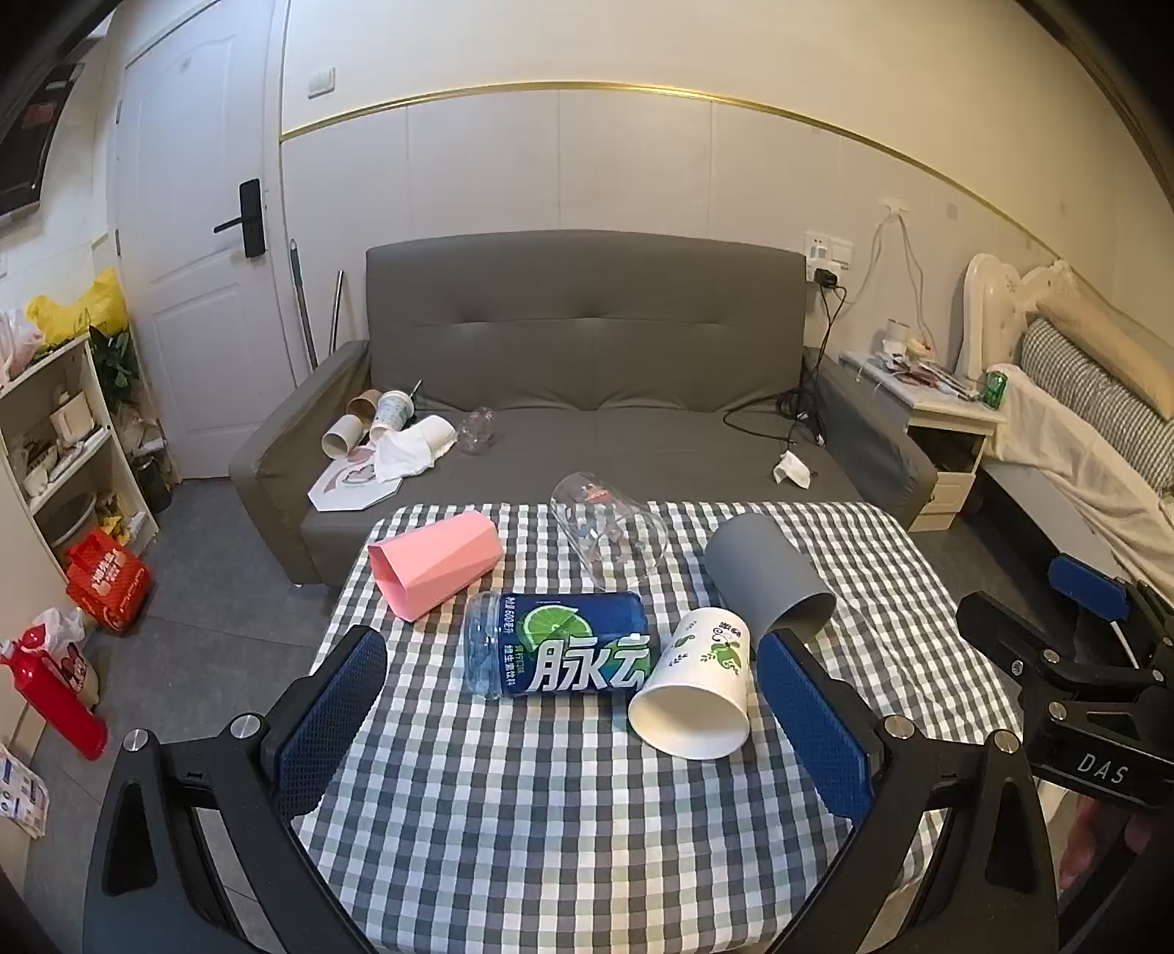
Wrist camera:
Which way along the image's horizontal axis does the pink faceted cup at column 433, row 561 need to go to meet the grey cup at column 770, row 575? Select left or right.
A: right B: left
A

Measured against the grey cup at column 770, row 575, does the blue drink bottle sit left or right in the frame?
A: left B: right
A

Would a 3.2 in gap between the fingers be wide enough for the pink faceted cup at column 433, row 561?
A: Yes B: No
A

